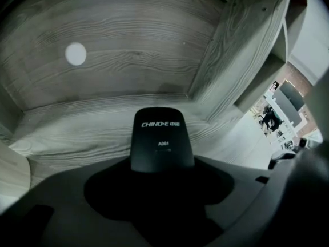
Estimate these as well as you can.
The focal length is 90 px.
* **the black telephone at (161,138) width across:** 6.4 centimeters
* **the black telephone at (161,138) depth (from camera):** 8.6 centimeters
